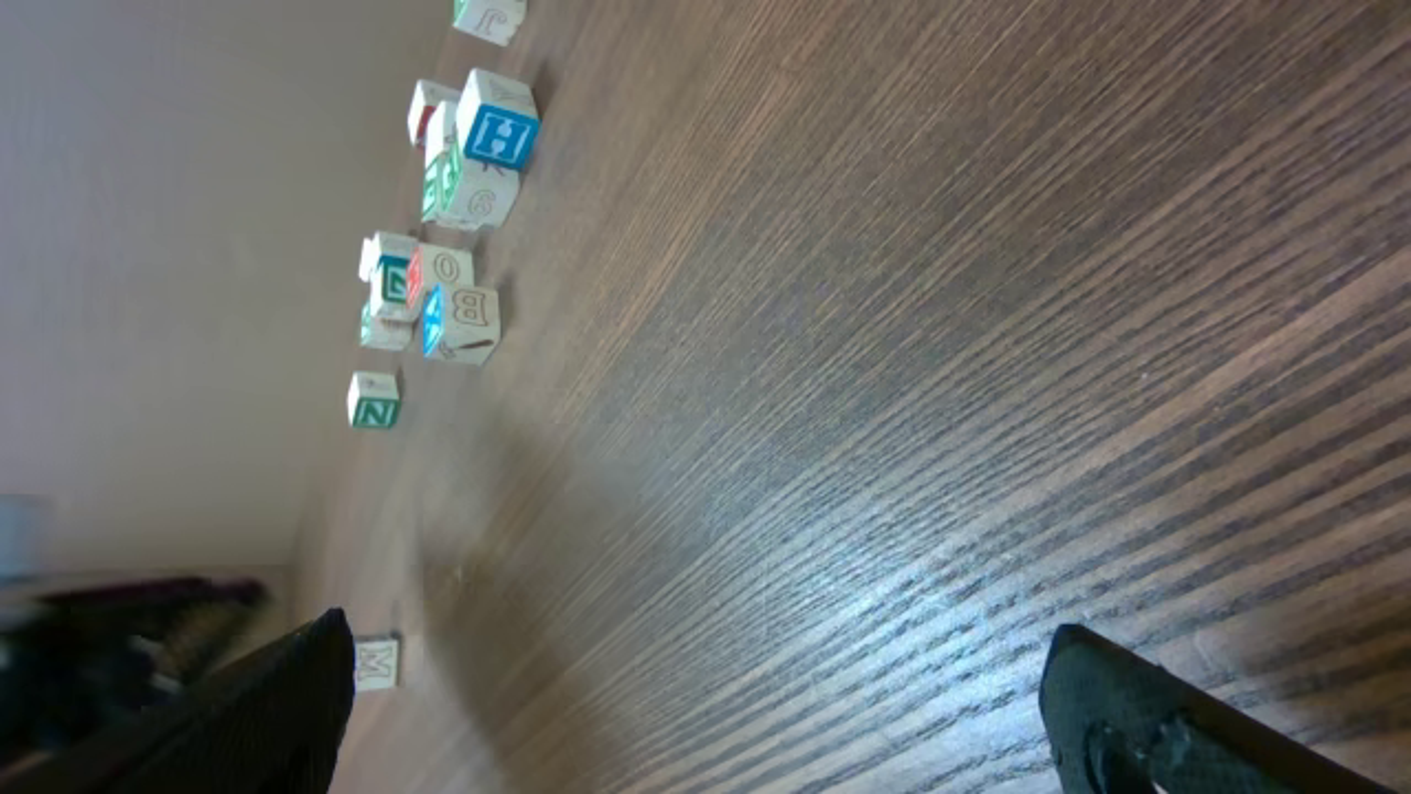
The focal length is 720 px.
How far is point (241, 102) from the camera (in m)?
0.514
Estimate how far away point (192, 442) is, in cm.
77.5
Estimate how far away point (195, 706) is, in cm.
6.8
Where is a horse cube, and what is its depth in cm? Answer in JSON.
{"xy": [457, 323], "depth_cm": 34.6}
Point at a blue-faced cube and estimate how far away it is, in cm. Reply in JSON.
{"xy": [497, 113], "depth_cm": 33.1}
